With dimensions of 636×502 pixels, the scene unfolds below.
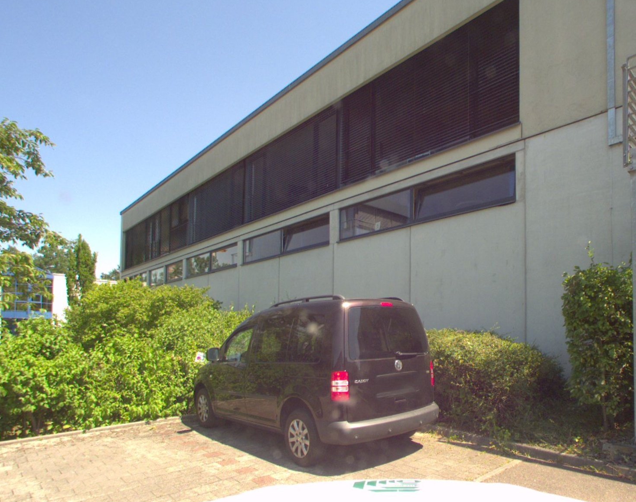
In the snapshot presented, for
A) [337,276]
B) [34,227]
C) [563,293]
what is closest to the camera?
[563,293]

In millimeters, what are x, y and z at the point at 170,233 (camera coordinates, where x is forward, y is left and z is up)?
(23599, 7365, 719)

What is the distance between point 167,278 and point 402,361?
2114 cm

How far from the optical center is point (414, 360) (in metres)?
4.76

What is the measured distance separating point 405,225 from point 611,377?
6.32m

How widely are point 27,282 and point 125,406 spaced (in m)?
3.60

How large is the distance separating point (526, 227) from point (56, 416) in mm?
8533

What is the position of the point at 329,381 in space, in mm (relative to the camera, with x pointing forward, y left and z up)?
(4105, -124, -1298)

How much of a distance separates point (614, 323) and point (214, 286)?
1611 centimetres

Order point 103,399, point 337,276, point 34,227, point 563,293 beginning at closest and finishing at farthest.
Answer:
point 563,293 → point 103,399 → point 34,227 → point 337,276

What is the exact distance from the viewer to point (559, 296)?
477 cm

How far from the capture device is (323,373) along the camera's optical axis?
14.1 ft

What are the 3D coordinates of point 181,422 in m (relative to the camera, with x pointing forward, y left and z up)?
(6.84, 2.17, -2.74)

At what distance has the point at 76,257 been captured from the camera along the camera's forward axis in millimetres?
33536

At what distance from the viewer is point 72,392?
21.3ft

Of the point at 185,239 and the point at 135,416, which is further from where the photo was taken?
the point at 185,239

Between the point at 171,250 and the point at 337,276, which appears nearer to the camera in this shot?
the point at 337,276

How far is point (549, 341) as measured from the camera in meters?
6.85

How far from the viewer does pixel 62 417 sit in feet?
21.6

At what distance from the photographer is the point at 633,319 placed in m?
4.14

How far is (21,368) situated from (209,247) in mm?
13205

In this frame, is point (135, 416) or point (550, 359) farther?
point (135, 416)

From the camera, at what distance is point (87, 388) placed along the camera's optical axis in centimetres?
681
